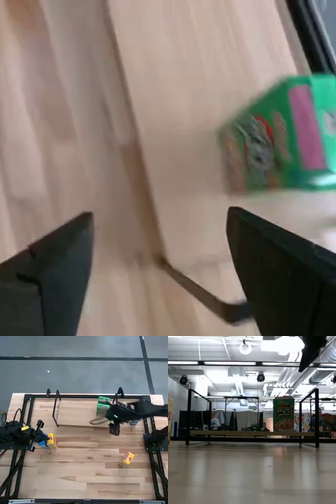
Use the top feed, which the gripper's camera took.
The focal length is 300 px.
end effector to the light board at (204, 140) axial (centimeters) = 21.1
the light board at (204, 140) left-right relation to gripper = right
